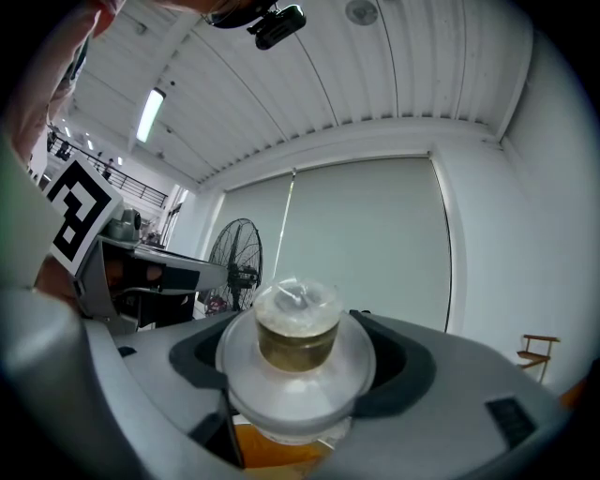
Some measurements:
sensor-to-surface at (178, 191) distance (metres): 4.41
d(the surface at (278, 274), the surface at (220, 212)) (metres): 1.69
the surface at (220, 212) camera distance (metres): 2.26
measured depth of the surface at (278, 274) (metres): 1.41
range delta the surface at (245, 204) minus the surface at (394, 224) (metres): 0.93
the surface at (418, 322) depth value (metres): 0.79
est. distance the surface at (394, 224) to the surface at (418, 322) (metres): 0.81
